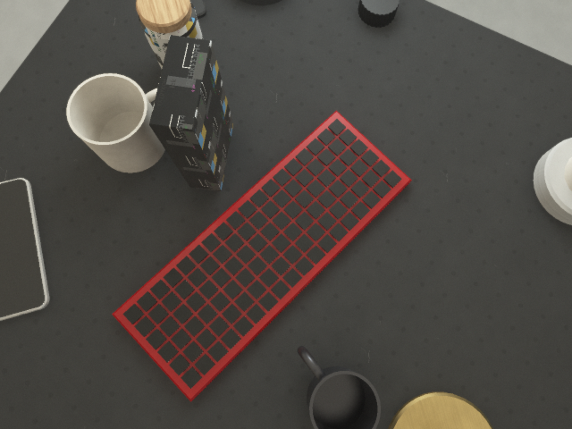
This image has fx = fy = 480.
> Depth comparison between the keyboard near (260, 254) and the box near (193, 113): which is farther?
The keyboard.
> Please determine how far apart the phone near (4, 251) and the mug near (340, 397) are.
41.4 centimeters.
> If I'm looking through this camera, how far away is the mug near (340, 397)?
52.8 centimeters.
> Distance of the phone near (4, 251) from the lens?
56.9 centimeters.
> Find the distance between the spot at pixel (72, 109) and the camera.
53.4 centimeters.
